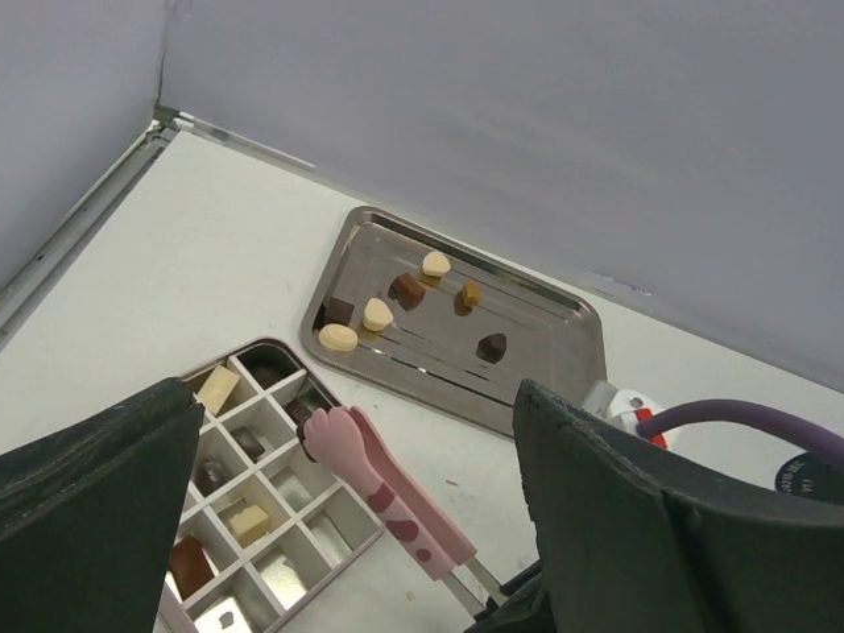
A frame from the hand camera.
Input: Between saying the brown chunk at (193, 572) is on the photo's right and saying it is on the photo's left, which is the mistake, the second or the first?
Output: The first
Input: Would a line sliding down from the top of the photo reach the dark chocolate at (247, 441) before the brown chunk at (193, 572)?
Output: Yes
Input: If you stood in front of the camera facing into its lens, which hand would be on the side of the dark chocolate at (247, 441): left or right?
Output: Right
